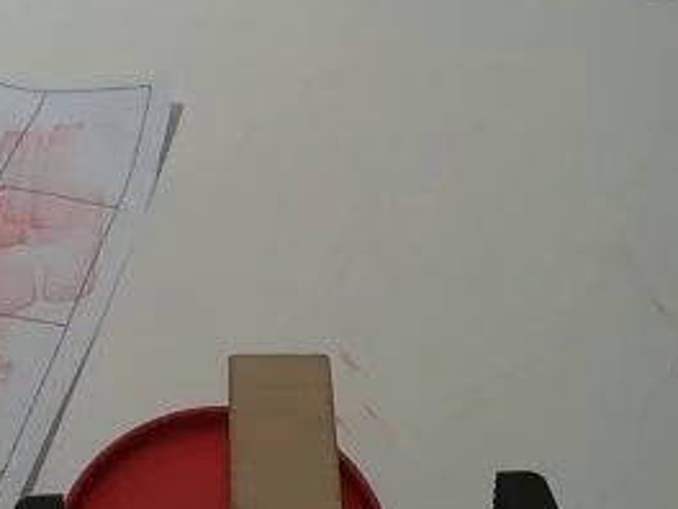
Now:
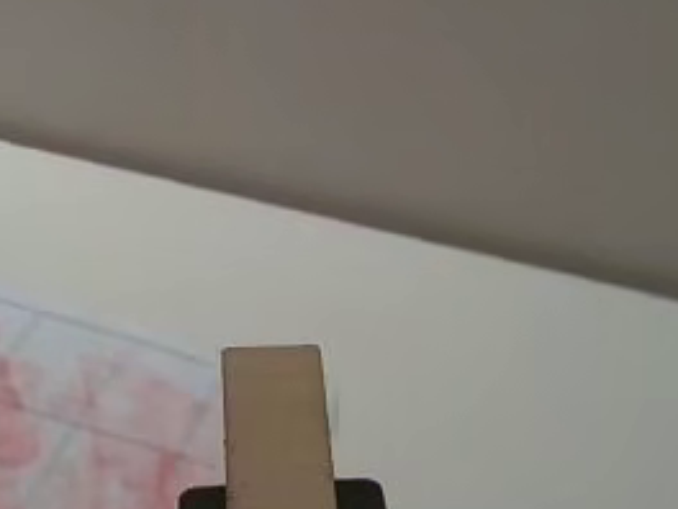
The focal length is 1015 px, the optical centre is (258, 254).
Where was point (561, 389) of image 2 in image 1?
[421, 76]
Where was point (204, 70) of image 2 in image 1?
out of view
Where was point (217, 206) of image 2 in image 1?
out of view
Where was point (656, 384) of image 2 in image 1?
[525, 61]
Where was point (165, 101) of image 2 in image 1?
out of view
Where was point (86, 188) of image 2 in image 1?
out of view
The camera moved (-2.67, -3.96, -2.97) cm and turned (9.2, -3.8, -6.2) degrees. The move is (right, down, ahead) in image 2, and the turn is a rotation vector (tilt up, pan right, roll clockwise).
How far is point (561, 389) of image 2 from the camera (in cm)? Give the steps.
Match in image 1: (421, 76)
Lens distortion: small
Corrected for the turn = (421, 76) rotated by (-9.2, 3.8, 6.2) degrees = (498, 261)
Shift in y = 261 − 389 = -128 px
Pixels from centre = 261 − 254 = 7 px
Depth = (focal length × move down − pixels from centre × move ahead) ÷ shift = (1015 × (-3.96) − 7 × (-2.97)) ÷ (-128) = (-4019.4 − (-20.79)) ÷ (-128) = -3998.61 ÷ (-128) = 31.2 cm
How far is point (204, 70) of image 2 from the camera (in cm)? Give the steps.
Match in image 1: out of view, so can't triangulate
Depth by eye ≈ 36.7 cm
